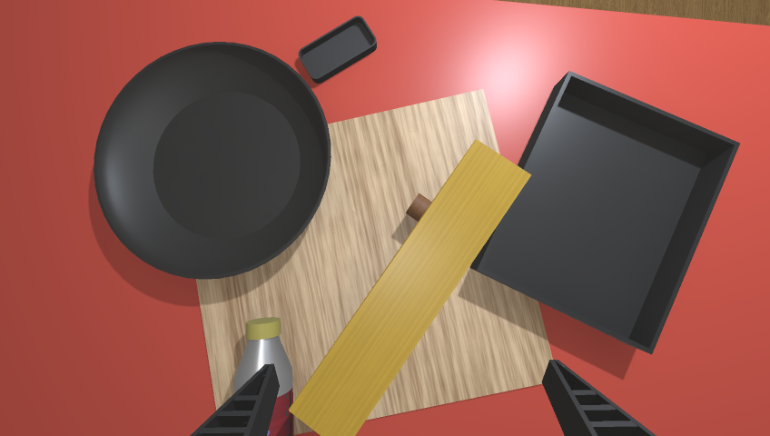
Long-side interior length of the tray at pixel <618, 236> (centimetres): 19.6
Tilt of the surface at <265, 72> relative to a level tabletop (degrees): 37
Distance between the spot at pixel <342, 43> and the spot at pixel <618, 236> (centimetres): 33.8
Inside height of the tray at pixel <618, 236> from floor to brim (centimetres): 2.7
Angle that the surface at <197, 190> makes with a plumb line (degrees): 90
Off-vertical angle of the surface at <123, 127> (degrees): 49
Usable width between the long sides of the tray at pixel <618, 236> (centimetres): 15.4
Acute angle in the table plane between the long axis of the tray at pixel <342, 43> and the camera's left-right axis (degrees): 31
